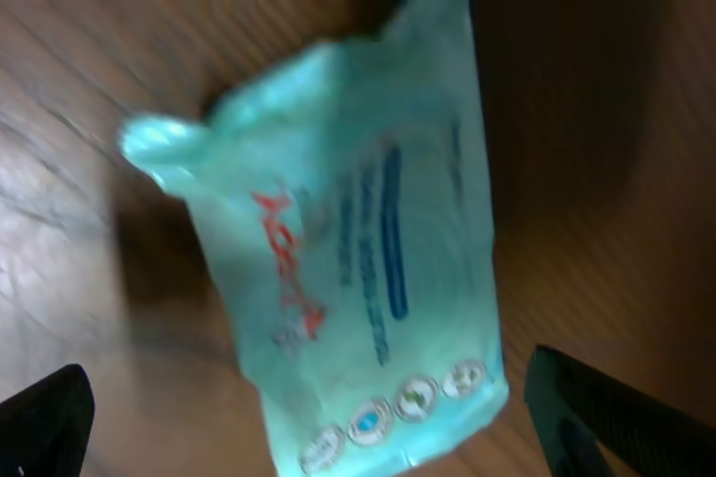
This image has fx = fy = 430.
how should the end effector move to reach the pale-green wipes pack at (x=361, y=227), relative to itself
right: 1.5 centimeters, up: 3.1 centimeters, forward: 2.3 centimeters
